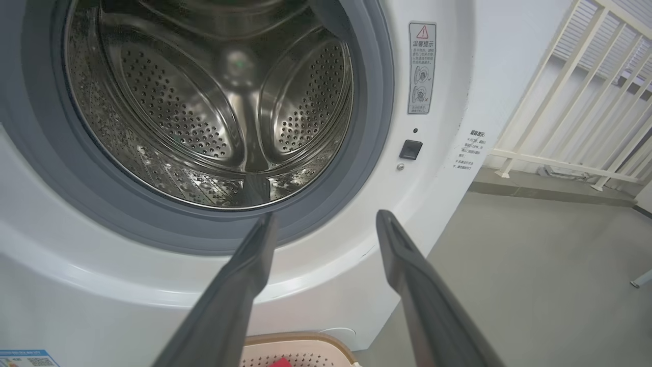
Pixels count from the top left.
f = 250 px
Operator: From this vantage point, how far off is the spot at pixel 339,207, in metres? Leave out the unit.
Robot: 0.294
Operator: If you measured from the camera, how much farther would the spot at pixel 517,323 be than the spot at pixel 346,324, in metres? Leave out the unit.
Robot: 0.240
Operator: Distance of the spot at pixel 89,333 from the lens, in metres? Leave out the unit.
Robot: 0.290
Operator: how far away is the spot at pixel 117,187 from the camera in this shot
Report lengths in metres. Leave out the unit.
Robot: 0.255
